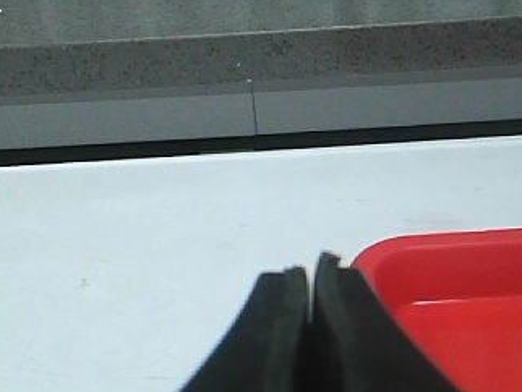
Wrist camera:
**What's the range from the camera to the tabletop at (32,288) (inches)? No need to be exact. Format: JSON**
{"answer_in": 19}

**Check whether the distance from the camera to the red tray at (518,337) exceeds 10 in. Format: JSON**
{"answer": true}

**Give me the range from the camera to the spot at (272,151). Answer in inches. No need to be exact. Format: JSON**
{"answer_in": 24}

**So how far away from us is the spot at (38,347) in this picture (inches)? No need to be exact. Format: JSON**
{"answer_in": 17}

